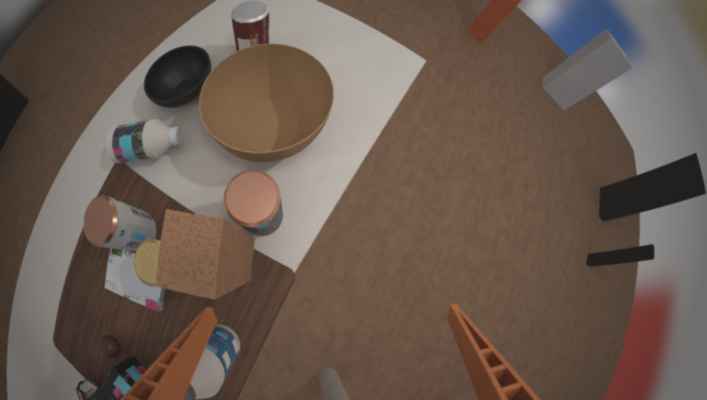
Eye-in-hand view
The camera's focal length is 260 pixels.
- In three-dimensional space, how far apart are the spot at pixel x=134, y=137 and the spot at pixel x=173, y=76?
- 16.7 cm
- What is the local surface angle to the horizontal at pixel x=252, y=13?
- 1°
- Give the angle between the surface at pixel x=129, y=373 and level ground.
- 90°
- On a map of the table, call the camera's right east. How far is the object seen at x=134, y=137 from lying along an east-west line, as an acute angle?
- 6°
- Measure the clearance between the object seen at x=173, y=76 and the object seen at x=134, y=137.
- 2.5 cm
